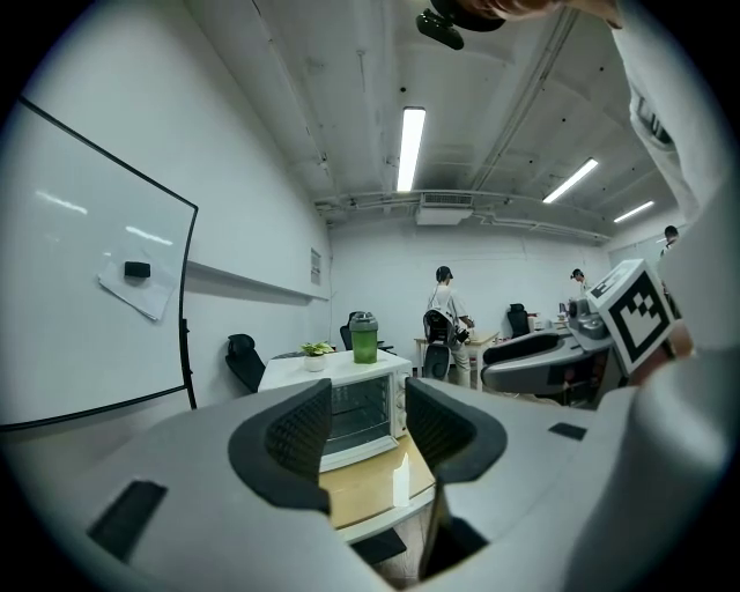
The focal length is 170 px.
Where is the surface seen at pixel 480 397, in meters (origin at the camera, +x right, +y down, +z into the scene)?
(0.056, 0.053, 0.070)

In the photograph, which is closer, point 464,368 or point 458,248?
point 464,368

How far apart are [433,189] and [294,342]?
366.0 centimetres

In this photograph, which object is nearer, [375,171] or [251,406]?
[251,406]

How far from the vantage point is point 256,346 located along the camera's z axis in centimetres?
147.7

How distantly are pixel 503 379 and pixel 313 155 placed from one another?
8.632 feet

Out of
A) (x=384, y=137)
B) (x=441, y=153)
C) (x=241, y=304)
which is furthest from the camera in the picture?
(x=441, y=153)

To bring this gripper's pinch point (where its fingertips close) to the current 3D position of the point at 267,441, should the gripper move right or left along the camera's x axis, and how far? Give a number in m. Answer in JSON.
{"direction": "left", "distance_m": 0.048}

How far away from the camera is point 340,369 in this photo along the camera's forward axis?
46.6 cm

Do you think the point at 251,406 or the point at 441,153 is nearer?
the point at 251,406

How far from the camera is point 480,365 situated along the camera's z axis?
1.804 m

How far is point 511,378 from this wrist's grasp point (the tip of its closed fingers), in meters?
0.121

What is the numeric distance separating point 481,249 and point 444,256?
2.923 ft

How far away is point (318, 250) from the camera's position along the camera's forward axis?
302.1 centimetres

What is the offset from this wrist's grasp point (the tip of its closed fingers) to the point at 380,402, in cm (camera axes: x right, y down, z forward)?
(3.2, 31.0, 39.9)

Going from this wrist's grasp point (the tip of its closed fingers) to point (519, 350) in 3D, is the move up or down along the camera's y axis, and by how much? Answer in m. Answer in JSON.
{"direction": "down", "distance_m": 0.024}

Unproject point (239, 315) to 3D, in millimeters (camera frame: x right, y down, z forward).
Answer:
(-1131, 208, 1319)

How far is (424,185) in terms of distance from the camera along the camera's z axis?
2952mm

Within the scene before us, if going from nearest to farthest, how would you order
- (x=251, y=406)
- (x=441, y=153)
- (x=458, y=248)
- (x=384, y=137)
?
(x=251, y=406), (x=384, y=137), (x=441, y=153), (x=458, y=248)

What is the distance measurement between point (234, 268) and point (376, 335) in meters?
1.239

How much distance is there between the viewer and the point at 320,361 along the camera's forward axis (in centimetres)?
44.6

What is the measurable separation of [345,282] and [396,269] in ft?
3.511

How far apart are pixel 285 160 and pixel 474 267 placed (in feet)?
12.478

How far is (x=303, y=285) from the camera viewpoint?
236.4 cm

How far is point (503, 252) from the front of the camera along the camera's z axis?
3.259 metres

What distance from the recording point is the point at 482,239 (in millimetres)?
3351

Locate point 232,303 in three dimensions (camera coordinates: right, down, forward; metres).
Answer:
(-1.143, 0.101, 1.248)
